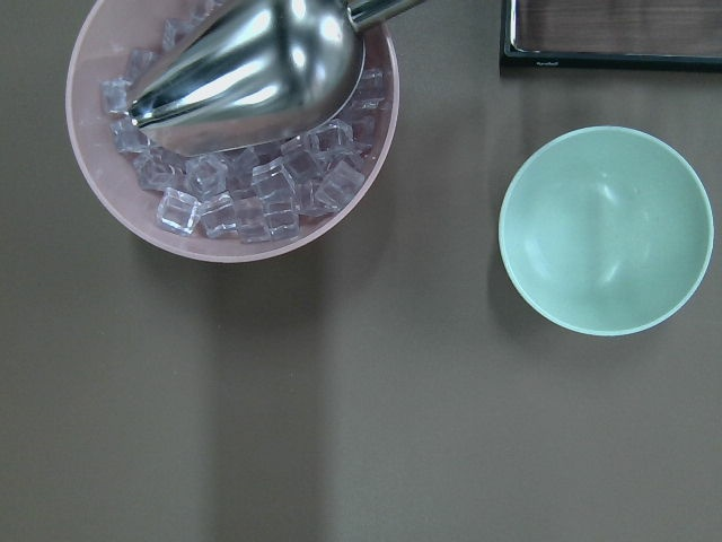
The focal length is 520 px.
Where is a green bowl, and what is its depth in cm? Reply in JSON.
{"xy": [607, 230], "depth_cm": 38.6}
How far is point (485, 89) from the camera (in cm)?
39.9
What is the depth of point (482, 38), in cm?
40.0
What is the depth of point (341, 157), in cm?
34.1
